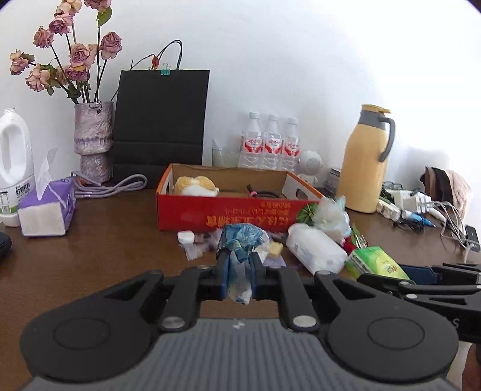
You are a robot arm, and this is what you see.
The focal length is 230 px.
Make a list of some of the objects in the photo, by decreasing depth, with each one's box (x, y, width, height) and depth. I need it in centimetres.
clear water bottle: [280, 118, 20, 54]; 67.7 cm
clear water bottle: [238, 112, 25, 56]; 65.5 cm
clear water bottle: [262, 114, 20, 56]; 65.0 cm
yellow thermos jug: [336, 104, 59, 109]; 53.7 cm
grey coiled cable: [71, 171, 76, 28]; 52.8 cm
black paper bag: [112, 69, 98, 119]; 52.8 cm
ceramic flower vase: [74, 102, 39, 81]; 50.0 cm
plush toy: [174, 176, 45, 21]; 49.2 cm
red cardboard box: [156, 164, 167, 68]; 38.8 cm
white plastic container: [286, 223, 61, 52]; 31.5 cm
green box: [346, 246, 64, 34]; 16.6 cm

